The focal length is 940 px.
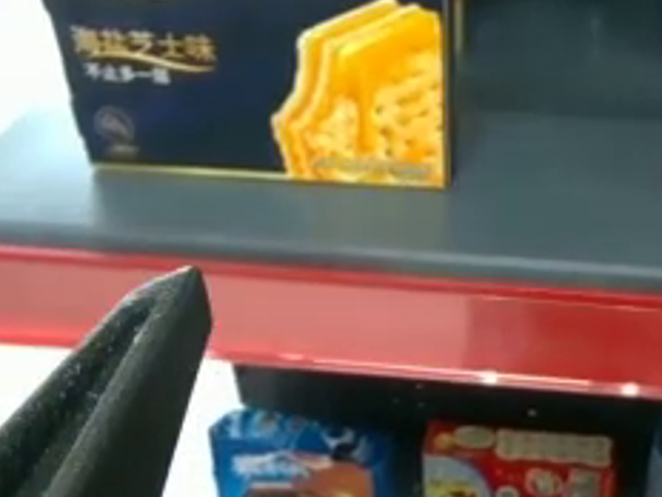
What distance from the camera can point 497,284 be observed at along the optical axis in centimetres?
34.6

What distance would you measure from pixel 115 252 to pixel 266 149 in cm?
7.4

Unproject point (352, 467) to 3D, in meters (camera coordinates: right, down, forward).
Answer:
(0.016, 0.154, 0.655)

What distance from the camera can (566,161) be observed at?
0.40 meters

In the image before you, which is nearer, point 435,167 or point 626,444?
point 435,167

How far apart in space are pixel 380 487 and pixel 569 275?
37.0 centimetres

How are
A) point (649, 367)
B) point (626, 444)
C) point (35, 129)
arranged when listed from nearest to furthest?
point (649, 367) < point (35, 129) < point (626, 444)

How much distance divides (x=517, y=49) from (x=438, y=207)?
0.16 meters

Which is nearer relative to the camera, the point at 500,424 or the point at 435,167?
the point at 435,167

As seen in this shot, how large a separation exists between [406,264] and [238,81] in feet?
0.34

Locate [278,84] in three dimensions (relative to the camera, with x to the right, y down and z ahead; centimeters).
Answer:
(-1.9, -6.4, 38.9)

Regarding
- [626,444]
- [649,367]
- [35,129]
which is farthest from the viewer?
[626,444]

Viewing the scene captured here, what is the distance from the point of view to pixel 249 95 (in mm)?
394

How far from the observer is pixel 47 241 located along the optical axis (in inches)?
15.11

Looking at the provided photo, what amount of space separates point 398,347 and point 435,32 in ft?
0.39

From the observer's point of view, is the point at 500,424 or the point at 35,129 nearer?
the point at 35,129

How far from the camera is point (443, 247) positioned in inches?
14.06

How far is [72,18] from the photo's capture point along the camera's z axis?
15.67 inches

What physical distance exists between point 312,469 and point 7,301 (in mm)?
326

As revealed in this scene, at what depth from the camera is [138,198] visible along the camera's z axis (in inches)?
15.75

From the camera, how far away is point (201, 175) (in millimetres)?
415

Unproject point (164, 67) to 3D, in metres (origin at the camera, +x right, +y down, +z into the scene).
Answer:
(-0.063, -0.070, 0.397)

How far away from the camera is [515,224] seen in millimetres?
367
